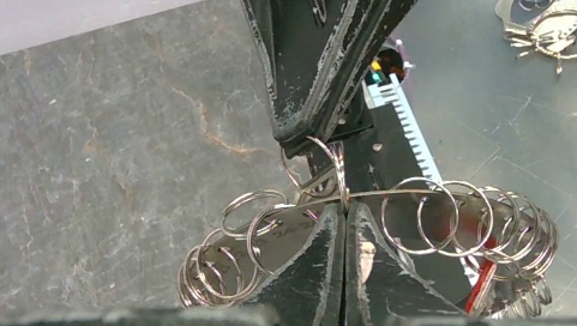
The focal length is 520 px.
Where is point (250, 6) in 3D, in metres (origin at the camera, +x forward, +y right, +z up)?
(0.174, -0.012, 0.052)

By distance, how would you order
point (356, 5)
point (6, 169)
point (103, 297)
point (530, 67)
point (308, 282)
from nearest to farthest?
1. point (308, 282)
2. point (356, 5)
3. point (103, 297)
4. point (530, 67)
5. point (6, 169)

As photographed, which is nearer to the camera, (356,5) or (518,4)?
(356,5)

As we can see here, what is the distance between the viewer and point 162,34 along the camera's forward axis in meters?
0.808

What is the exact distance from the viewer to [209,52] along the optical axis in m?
0.756

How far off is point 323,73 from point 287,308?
0.280 feet

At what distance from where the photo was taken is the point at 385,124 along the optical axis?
597mm

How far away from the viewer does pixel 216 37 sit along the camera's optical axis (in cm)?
77.4

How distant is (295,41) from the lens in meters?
0.163

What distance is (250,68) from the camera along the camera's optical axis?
0.714m

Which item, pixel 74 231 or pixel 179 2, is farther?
pixel 179 2

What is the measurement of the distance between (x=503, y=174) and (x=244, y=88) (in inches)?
13.72

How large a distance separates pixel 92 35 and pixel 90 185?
1.016 feet

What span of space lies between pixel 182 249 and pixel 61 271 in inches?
5.21

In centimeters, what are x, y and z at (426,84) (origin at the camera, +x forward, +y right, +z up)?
(62.1, 17.1, 9.7)

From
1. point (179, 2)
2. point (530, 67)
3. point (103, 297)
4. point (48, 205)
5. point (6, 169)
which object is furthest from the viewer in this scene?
point (179, 2)

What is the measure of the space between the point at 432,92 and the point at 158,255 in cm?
36.0

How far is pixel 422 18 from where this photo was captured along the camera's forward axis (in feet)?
2.282

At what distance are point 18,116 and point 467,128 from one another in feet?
1.982

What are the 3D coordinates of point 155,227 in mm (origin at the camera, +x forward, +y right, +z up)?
(587, -142, -69)

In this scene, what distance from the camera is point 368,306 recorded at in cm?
8.0

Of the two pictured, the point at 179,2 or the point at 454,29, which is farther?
the point at 179,2

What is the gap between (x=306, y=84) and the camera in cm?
15.2
